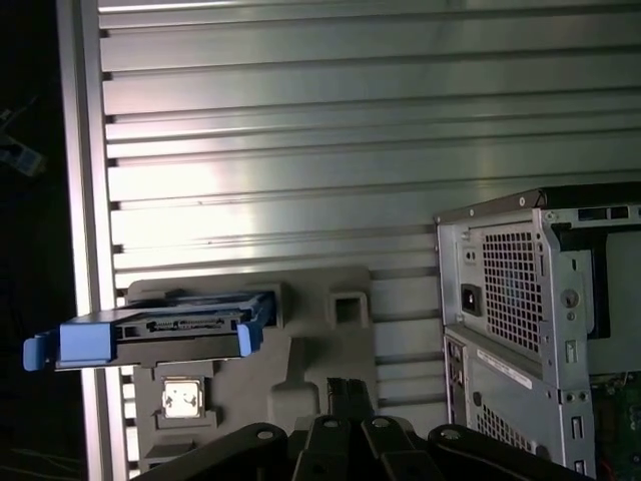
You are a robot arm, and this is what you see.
Please report the distance between the lens and the surface at [303, 302]. Answer: approximately 14.2 in
Based on this photo, what's the distance between the surface at [303, 302] and the surface at [26, 393]? Answer: approximately 48.4 in
The surface at [616, 111] from the surface at [368, 306], distance? Answer: approximately 12.0 in
i need the depth for the surface at [368, 306] Answer: approximately 14.1 in
Give me the range from the camera to the surface at [133, 227]. Answer: approximately 14.2 in
distance camera the surface at [307, 205] Answer: approximately 14.4 in
